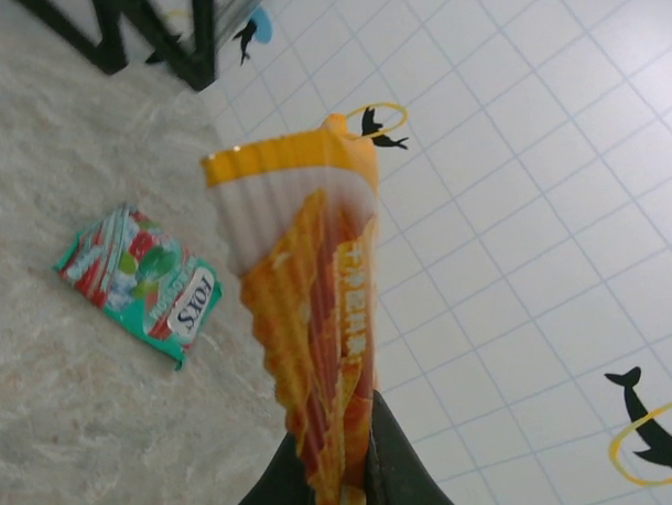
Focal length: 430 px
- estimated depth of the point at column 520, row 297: 543 mm.
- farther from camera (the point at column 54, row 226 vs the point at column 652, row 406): The point at column 652, row 406.
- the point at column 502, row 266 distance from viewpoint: 554 mm.
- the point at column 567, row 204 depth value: 519 mm.
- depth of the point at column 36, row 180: 425 mm.
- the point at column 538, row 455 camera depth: 529 mm.
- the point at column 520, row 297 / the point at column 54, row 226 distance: 528 mm.
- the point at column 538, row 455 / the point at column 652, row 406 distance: 141 mm.
